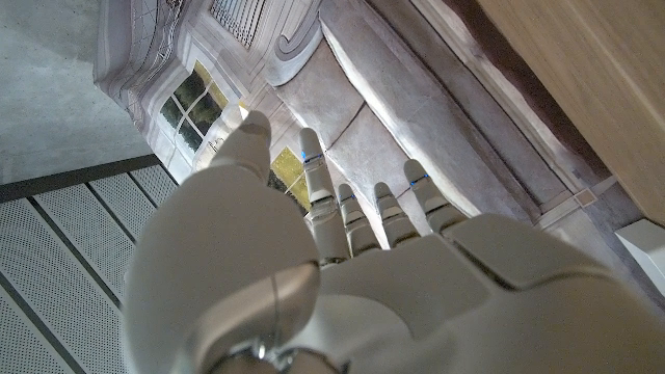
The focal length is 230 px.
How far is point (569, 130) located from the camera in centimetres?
40.3

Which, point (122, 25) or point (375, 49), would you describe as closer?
point (375, 49)

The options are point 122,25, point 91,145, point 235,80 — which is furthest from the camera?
point 91,145

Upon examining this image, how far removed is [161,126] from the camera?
71.5 centimetres

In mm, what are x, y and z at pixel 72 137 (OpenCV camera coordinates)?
(-1185, -237, 1073)

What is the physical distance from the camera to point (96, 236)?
1.105 m

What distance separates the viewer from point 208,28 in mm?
606

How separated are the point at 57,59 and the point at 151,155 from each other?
2.464 feet

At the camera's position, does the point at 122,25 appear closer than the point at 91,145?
Yes

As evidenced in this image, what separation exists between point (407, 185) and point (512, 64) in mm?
258

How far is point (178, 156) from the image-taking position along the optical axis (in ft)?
2.399

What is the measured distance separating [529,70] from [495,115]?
81 mm

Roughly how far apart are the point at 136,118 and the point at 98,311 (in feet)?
2.545

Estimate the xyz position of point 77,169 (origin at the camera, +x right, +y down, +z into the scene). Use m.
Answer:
(-1.331, -0.114, 1.230)

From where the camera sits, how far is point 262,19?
1.771 feet

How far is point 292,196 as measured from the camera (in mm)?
604

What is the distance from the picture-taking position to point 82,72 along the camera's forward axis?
0.894 metres

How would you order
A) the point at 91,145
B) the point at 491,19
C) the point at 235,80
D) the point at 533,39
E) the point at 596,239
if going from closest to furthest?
the point at 533,39 → the point at 491,19 → the point at 596,239 → the point at 235,80 → the point at 91,145

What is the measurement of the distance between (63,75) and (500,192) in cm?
143.1

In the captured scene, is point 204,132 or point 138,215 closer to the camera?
point 204,132

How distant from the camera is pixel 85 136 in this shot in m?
1.115

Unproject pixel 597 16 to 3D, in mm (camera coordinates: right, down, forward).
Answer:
(263, -158, 226)

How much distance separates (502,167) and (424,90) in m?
0.199
